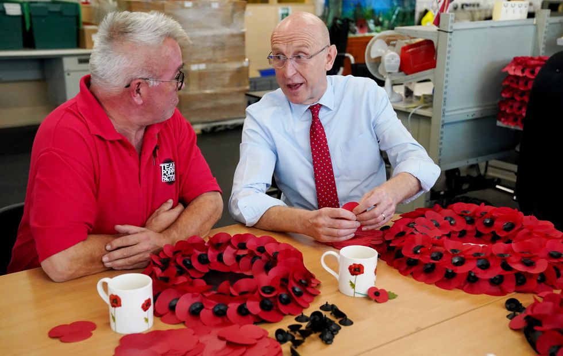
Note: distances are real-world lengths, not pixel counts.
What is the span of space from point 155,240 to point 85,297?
271 mm

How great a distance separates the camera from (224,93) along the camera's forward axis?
20.2ft

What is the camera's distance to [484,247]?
135 centimetres

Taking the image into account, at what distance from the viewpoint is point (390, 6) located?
7.84 m

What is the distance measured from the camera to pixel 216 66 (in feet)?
19.7

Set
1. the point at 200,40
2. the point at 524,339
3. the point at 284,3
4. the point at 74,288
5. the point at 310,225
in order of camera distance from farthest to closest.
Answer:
the point at 284,3
the point at 200,40
the point at 310,225
the point at 74,288
the point at 524,339

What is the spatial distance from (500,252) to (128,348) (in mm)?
880

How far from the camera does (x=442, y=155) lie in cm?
320

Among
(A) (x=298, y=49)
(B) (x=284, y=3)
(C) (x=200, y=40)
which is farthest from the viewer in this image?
(B) (x=284, y=3)

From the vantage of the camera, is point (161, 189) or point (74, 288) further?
point (161, 189)

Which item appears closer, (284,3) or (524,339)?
(524,339)

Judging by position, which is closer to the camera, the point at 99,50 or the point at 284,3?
the point at 99,50

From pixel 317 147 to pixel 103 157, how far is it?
770 millimetres

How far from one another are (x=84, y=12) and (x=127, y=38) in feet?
16.7

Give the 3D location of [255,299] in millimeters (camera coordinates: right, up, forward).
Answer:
(-57, -264, 1181)

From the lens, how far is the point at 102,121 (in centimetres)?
151

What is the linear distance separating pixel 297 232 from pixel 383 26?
22.3 feet

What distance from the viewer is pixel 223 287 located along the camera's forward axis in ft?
4.03

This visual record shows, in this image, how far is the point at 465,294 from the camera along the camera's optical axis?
1270 mm

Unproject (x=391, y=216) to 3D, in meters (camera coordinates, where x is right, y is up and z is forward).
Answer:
(0.33, -0.12, 1.64)

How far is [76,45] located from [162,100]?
176 inches

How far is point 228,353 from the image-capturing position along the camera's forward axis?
3.31ft

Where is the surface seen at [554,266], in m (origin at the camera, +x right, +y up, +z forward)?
(0.65, -0.21, 1.31)
